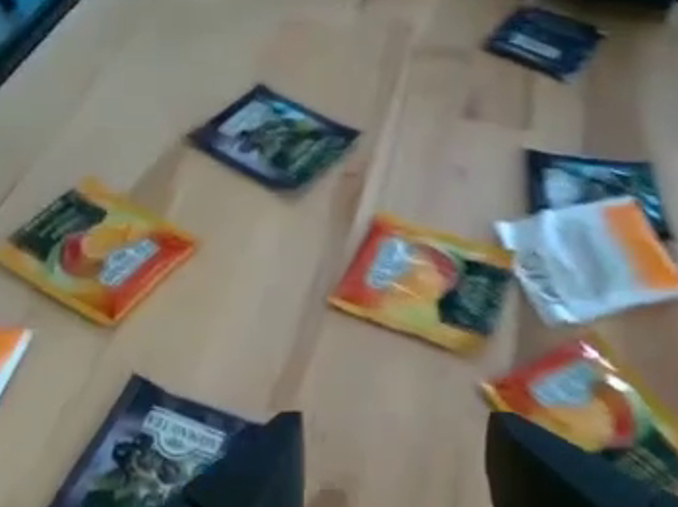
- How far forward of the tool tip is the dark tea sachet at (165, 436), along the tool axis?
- 0.127 m
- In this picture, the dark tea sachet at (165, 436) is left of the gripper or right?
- left
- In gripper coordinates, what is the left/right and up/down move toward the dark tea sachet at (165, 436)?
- left: 0.084 m / down: 0.074 m
